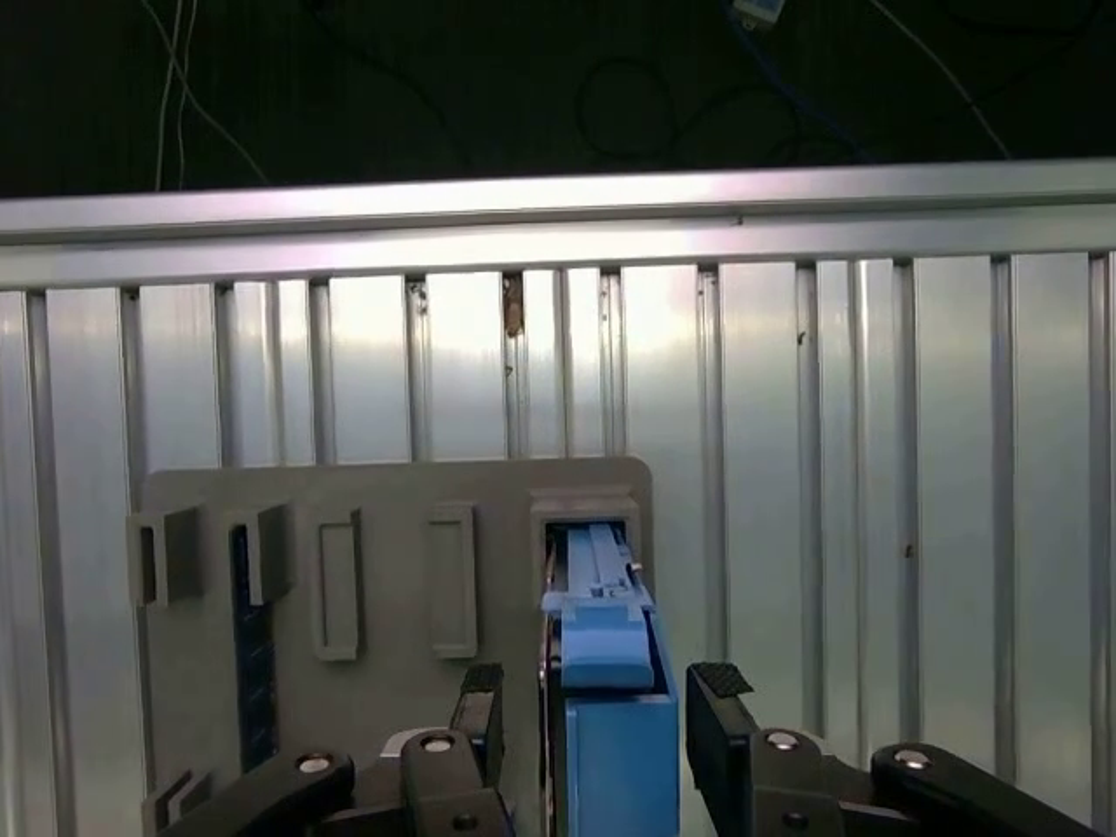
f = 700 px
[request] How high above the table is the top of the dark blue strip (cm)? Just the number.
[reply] 3.0
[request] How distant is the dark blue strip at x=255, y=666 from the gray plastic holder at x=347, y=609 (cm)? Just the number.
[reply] 4.1
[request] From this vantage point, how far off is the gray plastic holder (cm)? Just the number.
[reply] 27.2
